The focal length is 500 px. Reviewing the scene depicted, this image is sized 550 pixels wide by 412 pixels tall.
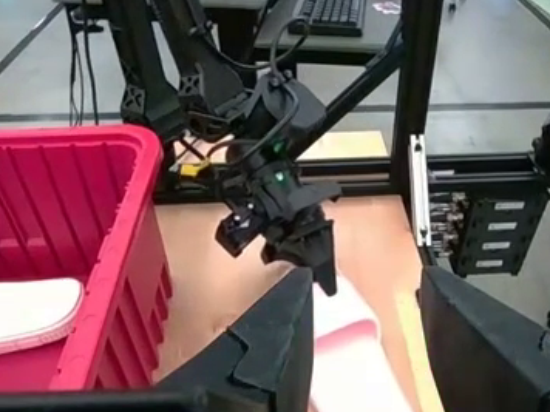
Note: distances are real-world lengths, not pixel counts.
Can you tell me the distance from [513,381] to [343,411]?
43.1 centimetres

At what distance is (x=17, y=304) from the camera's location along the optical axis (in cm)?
57.3

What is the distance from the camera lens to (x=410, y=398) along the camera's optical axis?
19.50 inches

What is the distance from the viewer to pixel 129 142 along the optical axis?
51.7 cm

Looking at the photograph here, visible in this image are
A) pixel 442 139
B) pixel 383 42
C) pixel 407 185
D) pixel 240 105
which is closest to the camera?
pixel 240 105

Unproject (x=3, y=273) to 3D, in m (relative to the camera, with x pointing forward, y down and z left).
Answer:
(0.635, 0.082, 0.326)

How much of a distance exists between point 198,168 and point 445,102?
2.349 m

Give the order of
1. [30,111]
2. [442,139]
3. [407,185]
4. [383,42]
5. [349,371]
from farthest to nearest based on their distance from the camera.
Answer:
[30,111] → [442,139] → [383,42] → [407,185] → [349,371]

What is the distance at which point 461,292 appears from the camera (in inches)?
3.45

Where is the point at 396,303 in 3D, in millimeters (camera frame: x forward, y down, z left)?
(590, 116, -146)

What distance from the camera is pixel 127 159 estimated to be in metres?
0.527

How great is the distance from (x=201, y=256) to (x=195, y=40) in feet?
0.898

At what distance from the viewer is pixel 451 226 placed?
791mm

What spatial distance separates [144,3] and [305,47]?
525 mm

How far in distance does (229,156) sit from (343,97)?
0.184 m

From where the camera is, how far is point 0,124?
9.162 ft

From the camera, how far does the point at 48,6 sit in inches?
164.91

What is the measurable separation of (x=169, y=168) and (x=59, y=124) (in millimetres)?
2265

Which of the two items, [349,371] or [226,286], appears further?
[226,286]

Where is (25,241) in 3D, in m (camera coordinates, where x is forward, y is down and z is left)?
(0.603, 0.041, 0.286)

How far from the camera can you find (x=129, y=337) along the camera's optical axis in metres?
0.438

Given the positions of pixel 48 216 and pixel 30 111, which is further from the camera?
pixel 30 111

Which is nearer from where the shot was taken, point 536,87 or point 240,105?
point 240,105
